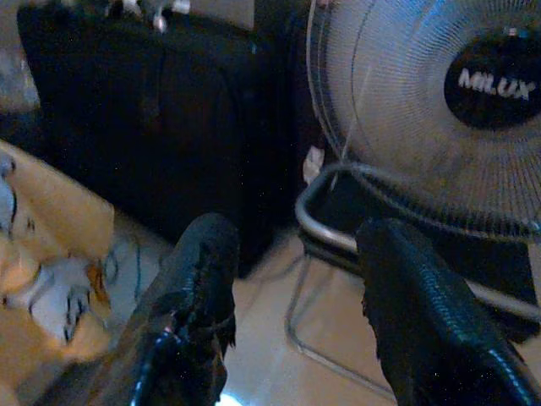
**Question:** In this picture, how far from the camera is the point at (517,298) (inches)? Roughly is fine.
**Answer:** 17 inches.

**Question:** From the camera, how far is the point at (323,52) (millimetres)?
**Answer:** 473 millimetres.

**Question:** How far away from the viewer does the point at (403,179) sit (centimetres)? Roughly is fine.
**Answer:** 51 centimetres.

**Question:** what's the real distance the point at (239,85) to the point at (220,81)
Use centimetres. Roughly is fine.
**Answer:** 4 centimetres.

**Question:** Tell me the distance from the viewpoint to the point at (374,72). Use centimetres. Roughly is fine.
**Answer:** 44 centimetres.

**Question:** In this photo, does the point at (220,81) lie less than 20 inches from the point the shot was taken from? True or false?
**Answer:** False.

